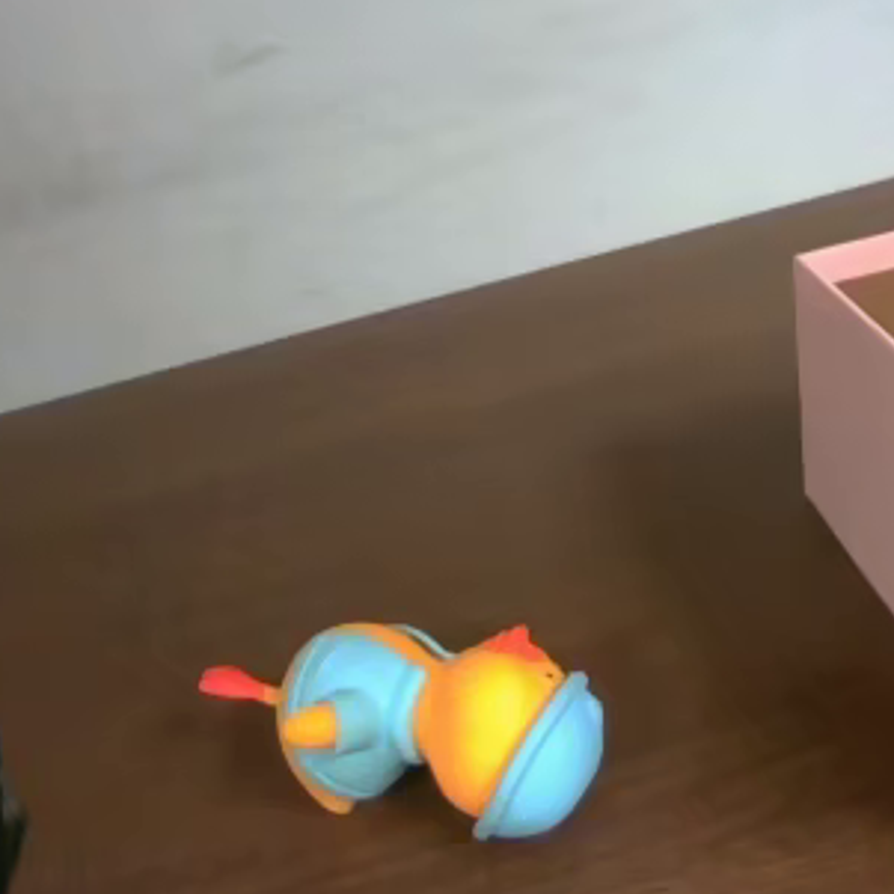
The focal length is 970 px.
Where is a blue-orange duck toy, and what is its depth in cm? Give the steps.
Position in the image: (390, 705)
Opposite edges: (279, 728), (600, 735)
Apparent size = √((600 - 279)² + (735 - 728)²) = 321 px
Physical size ≈ 9.3 cm
Distance = focal length · physical size / apparent size = 970 · 9.3 / 321 = 28.1 cm
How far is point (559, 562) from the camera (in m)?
0.379
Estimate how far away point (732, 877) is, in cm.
25.5
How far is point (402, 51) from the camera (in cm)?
55.8
